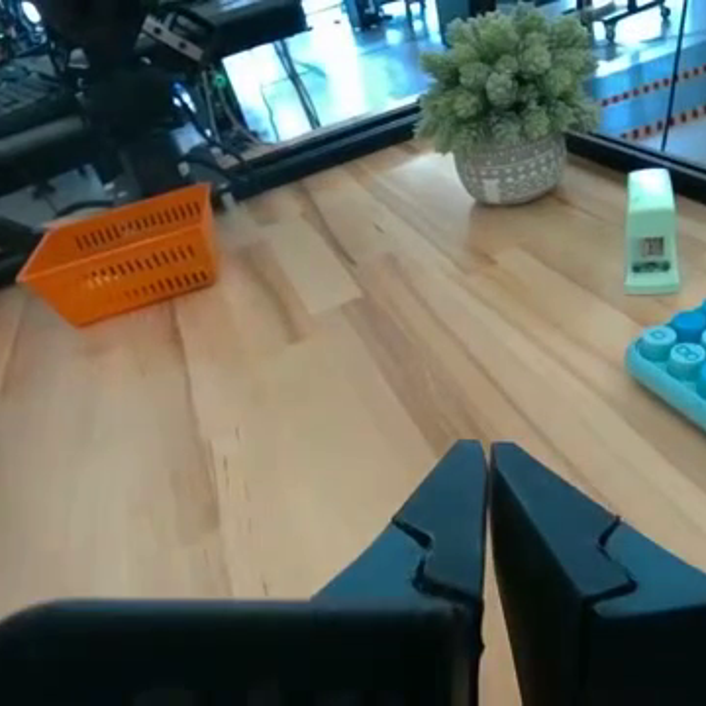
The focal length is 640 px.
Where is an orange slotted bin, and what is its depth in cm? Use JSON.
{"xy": [124, 257], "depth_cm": 50.4}
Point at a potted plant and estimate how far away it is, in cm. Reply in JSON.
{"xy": [503, 100], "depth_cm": 46.0}
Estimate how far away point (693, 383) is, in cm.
29.5
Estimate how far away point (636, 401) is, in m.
0.32
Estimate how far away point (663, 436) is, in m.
0.30
